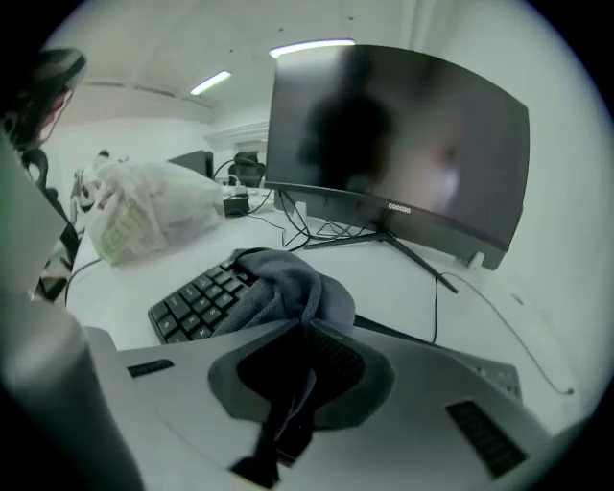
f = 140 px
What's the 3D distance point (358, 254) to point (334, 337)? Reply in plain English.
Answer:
approx 24.3 cm
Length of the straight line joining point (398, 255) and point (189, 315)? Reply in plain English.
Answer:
Best guess: 38.6 cm.
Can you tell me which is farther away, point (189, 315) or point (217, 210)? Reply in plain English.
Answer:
point (217, 210)
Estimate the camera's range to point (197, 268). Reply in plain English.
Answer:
19.8 cm or so.
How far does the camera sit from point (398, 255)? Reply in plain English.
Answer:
Looks like 30.8 cm.
